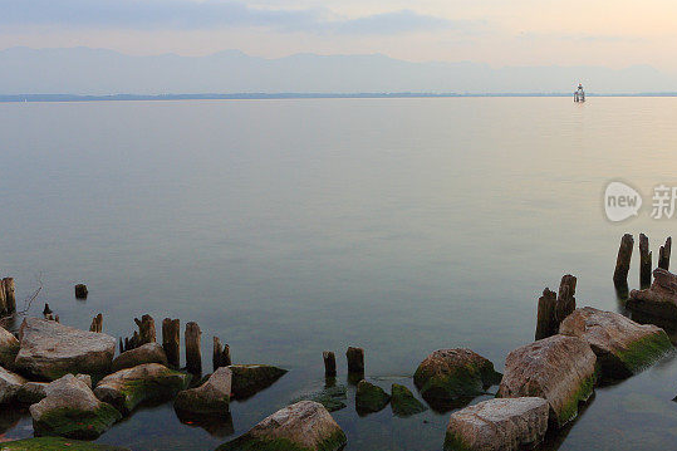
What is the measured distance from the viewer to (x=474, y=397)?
58.6 ft

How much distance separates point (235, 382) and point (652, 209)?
123 feet

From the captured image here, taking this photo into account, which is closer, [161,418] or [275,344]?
[161,418]

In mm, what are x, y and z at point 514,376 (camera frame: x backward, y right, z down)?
(-16359, 3858, 3301)

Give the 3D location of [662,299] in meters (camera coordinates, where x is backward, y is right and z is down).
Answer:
(-23.78, 10.47, 2.40)

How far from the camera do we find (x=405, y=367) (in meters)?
20.6

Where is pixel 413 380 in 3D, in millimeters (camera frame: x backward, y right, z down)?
(-19150, 1929, 3928)

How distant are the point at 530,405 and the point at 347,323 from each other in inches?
414

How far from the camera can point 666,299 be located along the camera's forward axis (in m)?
23.7

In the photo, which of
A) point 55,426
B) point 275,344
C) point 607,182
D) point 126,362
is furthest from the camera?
point 607,182

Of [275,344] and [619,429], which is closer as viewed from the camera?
[619,429]

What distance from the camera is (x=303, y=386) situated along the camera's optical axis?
1911cm

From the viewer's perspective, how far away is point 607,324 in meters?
20.1

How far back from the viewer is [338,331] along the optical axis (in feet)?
79.2

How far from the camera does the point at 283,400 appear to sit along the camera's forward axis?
18.2 meters

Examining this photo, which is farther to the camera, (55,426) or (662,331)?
(662,331)

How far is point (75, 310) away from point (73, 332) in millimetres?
6372

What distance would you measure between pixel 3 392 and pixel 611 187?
166ft

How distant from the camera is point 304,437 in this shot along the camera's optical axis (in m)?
14.7

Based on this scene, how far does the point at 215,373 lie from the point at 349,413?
11.0 ft

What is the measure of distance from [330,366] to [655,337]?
30.1 ft

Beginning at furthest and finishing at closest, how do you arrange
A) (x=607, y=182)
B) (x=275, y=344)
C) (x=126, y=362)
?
(x=607, y=182), (x=275, y=344), (x=126, y=362)

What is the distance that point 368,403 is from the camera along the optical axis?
17.3m
